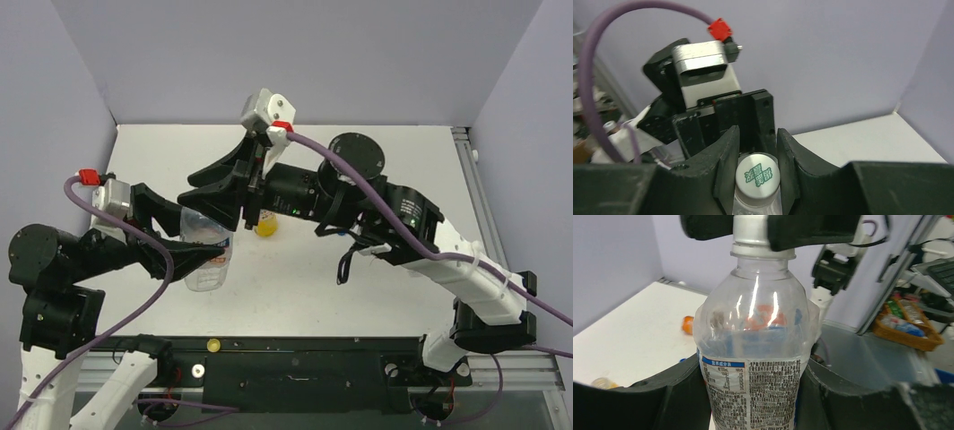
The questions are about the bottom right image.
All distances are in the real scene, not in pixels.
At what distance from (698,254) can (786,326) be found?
0.96 metres

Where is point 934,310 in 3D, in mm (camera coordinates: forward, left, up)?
(1202, -1037, 70)

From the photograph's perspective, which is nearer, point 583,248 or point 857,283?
point 583,248

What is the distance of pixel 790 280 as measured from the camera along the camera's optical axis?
9.0 cm

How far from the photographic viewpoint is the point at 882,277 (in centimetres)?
79.1

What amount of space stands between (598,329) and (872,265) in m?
1.07

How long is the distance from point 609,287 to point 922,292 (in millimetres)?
1668

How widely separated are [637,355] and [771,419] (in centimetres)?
70.6

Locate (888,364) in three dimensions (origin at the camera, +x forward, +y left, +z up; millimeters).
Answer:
(798, -504, -170)

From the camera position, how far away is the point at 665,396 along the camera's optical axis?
0.213ft

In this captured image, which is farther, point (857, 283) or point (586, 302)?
point (857, 283)

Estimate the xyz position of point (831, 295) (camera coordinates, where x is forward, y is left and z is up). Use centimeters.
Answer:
(49.2, -16.7, 6.7)

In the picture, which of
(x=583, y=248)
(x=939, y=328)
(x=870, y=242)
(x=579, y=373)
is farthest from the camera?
(x=939, y=328)

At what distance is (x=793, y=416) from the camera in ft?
0.35

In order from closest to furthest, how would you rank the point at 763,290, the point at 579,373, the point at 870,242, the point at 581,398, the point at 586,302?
the point at 581,398, the point at 763,290, the point at 870,242, the point at 579,373, the point at 586,302

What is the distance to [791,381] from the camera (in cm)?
9.4

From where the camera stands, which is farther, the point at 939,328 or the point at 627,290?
the point at 939,328

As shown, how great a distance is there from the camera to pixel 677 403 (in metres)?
0.07

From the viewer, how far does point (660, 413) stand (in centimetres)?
6.2

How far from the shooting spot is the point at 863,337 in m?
0.90

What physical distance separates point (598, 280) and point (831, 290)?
80.6cm

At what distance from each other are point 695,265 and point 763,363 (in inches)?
38.88

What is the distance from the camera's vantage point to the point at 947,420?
0.100 feet
